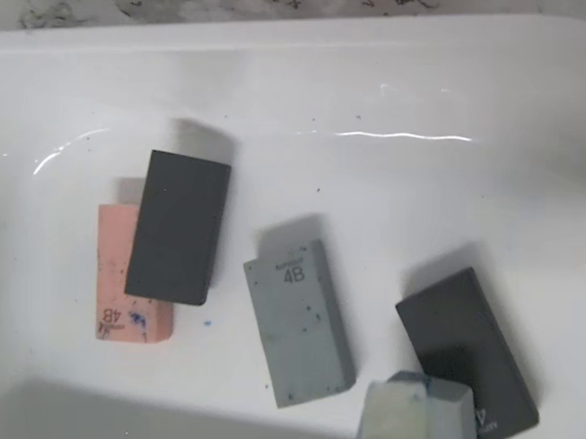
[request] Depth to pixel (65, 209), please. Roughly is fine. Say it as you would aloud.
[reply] two hundred twenty-nine millimetres
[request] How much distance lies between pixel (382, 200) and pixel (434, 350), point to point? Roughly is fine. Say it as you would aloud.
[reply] forty-five millimetres
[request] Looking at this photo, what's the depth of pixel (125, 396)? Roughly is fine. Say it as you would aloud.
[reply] two hundred nineteen millimetres
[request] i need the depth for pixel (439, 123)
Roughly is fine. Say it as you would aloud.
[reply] one hundred fifty-nine millimetres
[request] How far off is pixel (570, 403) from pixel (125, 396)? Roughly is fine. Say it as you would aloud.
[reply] one hundred fifty-five millimetres
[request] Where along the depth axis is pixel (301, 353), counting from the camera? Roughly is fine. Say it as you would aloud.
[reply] one hundred seventy-six millimetres
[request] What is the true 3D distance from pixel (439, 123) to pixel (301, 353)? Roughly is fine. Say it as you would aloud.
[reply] seventy-nine millimetres
